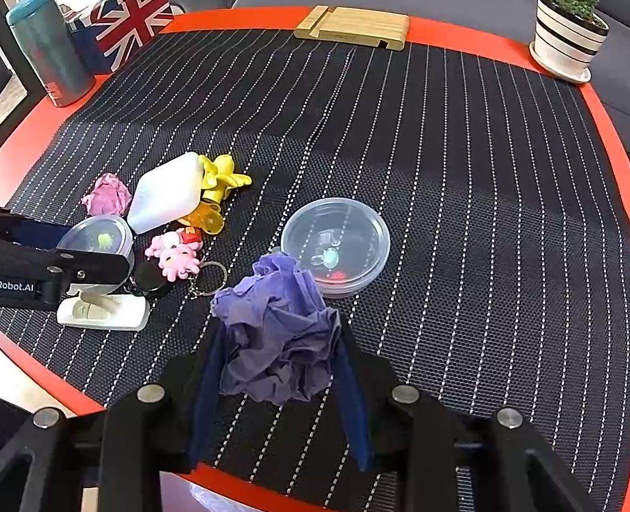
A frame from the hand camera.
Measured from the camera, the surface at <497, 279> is 20.5 cm away.
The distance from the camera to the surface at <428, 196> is 23.8 cm.
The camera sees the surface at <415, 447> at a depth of 6.4 cm.
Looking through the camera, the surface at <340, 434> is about 16.9 cm away.
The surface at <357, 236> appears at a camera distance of 20.3 cm.
